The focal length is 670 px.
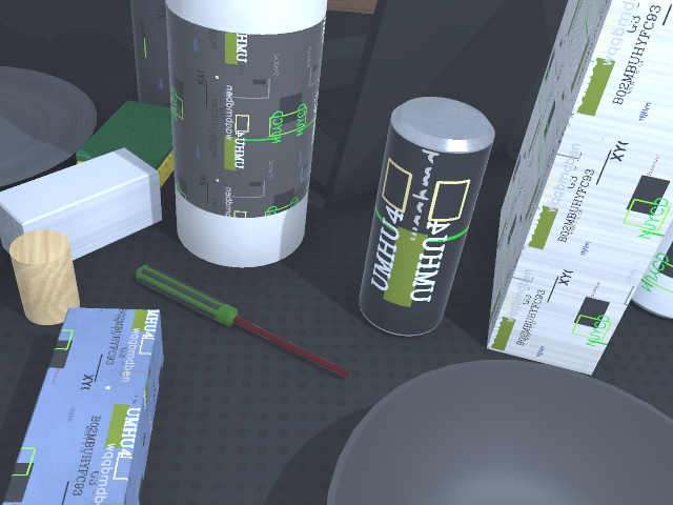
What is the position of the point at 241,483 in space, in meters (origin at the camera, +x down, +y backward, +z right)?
(0.109, -0.318, -0.045)

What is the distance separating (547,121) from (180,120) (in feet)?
0.685

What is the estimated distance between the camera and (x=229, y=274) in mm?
431

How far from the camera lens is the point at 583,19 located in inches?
13.39

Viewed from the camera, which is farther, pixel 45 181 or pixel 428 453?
pixel 45 181

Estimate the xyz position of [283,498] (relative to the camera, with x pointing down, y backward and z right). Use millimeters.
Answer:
(114, -314, -25)

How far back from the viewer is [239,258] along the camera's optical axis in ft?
1.418

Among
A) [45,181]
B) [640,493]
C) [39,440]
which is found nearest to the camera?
[39,440]

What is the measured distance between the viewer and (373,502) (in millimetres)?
288

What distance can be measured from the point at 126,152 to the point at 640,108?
316 mm

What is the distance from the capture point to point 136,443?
0.945 ft

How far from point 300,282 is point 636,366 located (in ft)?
0.694

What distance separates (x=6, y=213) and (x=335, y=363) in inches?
8.27

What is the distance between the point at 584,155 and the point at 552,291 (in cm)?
8.4

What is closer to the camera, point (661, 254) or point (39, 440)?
point (39, 440)

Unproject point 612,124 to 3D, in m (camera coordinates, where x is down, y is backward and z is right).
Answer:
(-0.058, -0.304, 0.125)

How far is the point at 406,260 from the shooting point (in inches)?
14.36

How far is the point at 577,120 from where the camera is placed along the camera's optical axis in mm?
307

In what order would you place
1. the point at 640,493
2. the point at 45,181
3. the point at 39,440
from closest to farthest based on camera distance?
1. the point at 39,440
2. the point at 640,493
3. the point at 45,181

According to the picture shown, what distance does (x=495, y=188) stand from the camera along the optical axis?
1.792 feet

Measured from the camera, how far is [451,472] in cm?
31.9
